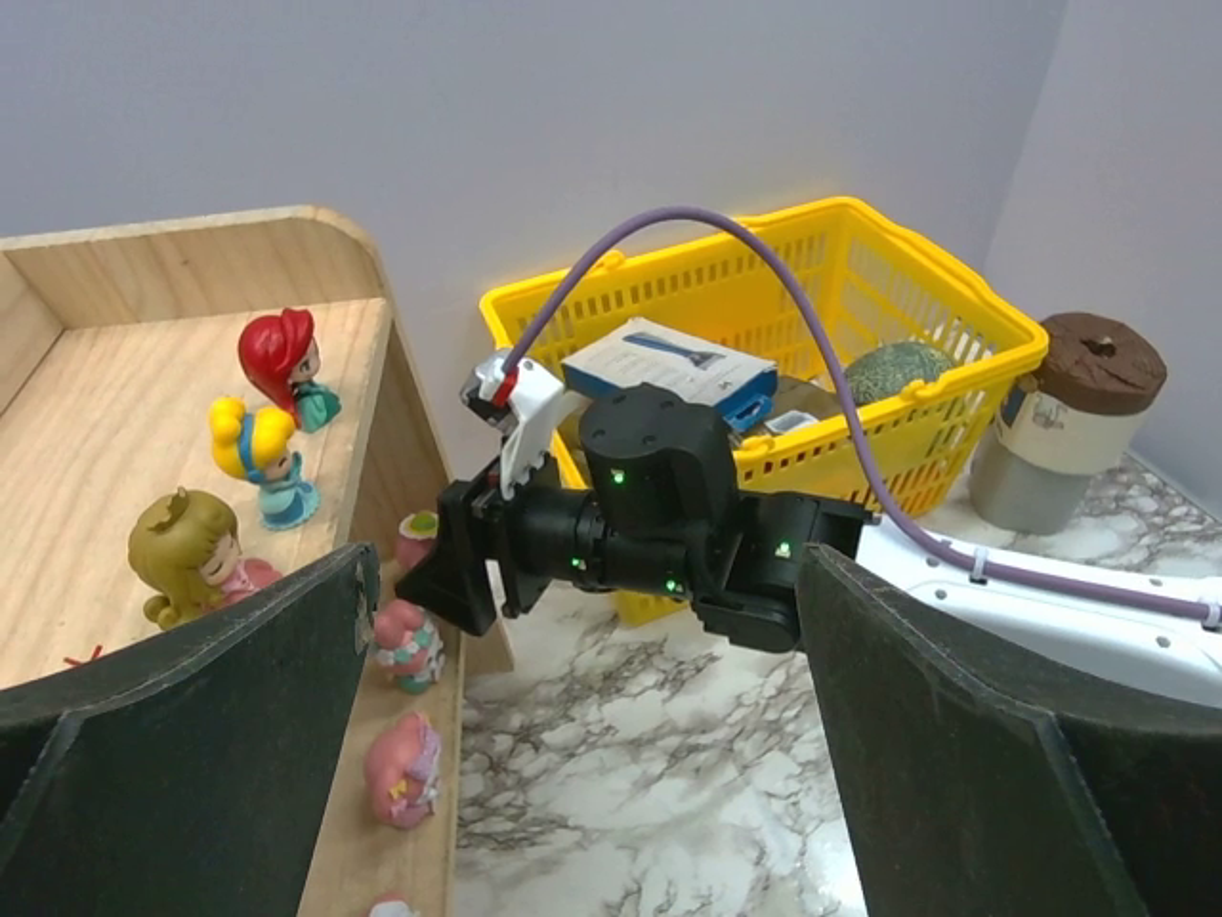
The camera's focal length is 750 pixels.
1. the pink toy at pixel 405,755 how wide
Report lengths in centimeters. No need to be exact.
Approx. 4 centimeters
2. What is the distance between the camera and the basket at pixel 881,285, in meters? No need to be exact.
Approx. 0.83 meters
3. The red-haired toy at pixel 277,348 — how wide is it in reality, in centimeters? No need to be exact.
Approx. 3 centimeters
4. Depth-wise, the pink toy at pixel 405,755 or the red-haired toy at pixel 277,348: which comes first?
The red-haired toy
